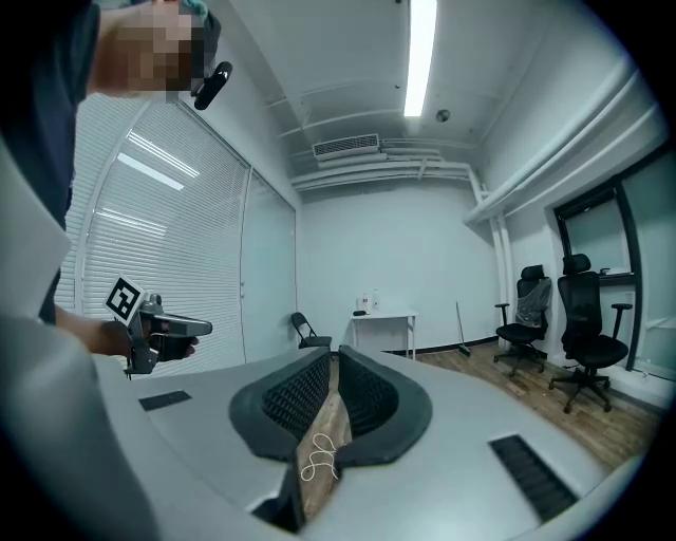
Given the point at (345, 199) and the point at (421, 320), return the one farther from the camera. The point at (345, 199)
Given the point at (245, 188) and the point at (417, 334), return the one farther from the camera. The point at (417, 334)
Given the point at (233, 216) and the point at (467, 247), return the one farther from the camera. The point at (467, 247)
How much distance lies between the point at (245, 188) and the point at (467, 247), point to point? Approx. 3.12 m
